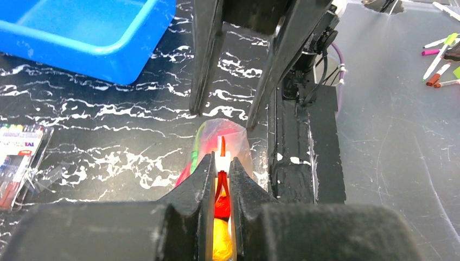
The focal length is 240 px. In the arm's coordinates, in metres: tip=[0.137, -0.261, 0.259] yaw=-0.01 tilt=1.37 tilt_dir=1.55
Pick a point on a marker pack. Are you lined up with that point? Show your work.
Marker pack: at (24, 138)
Going straight down, the gripper lands at: (212, 220)
Error right in the picture ≈ -0.330 m
Error up in the picture ≈ 0.123 m
Picture right, in the arm's axes = (cos(yaw), sin(yaw)) = (cos(-0.01), sin(-0.01)) = (1.000, -0.010)
Picture up, in the arm's axes = (-sin(yaw), cos(yaw)) = (0.010, 1.000)
Move = error right × picture right + error up × picture up = -0.330 × (1.000, -0.010) + 0.123 × (0.010, 1.000) = (-0.329, 0.126) m
Goal = tip + move = (0.137, -0.261) + (-0.329, 0.126) = (-0.192, -0.135) m
Distance to move = √((-0.329)² + 0.126²) = 0.352 m
Lined up (within 0.02 m)? 0.352 ≥ 0.02, so no
